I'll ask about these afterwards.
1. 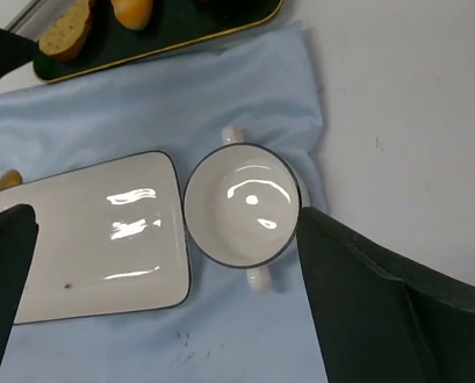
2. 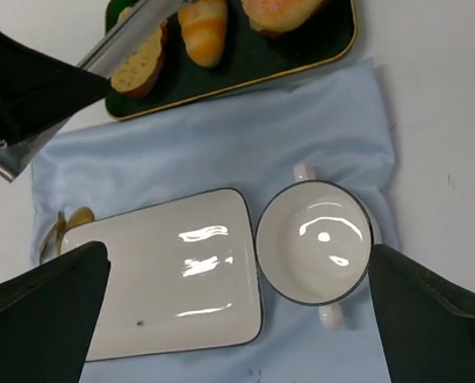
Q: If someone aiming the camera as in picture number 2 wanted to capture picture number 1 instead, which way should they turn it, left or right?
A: Right.
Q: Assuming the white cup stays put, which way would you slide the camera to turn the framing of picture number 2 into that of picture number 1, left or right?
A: Right.
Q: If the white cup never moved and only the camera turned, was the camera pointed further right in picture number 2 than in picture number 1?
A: No.
